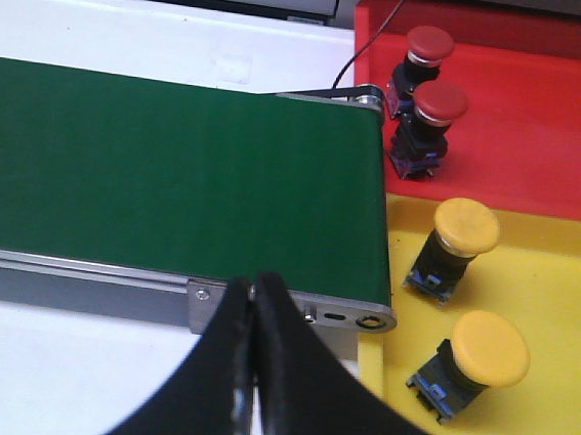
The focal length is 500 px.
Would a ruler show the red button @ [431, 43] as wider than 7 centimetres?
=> no
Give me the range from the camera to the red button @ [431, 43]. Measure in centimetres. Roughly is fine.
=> approx. 39 centimetres
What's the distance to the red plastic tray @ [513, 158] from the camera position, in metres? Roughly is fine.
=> approx. 0.43 metres
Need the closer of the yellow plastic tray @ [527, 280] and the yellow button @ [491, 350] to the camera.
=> the yellow button
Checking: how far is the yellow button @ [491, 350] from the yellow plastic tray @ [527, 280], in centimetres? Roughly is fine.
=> approx. 14 centimetres
